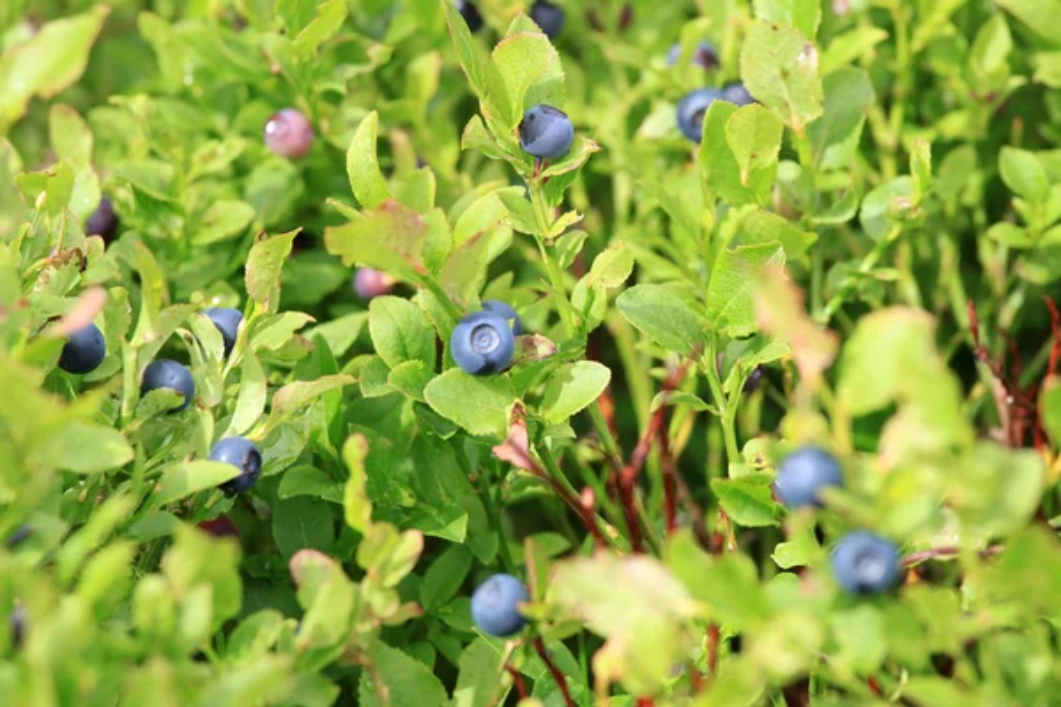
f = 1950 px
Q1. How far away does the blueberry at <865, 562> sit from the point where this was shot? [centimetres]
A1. 19.3 centimetres

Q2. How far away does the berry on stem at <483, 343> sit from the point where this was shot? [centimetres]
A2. 23.8 centimetres

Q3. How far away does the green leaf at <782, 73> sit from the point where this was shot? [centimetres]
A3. 27.1 centimetres

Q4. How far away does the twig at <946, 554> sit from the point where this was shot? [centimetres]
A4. 22.5 centimetres

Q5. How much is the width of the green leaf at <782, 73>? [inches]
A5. 0.4 inches

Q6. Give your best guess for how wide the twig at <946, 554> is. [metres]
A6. 0.001 metres

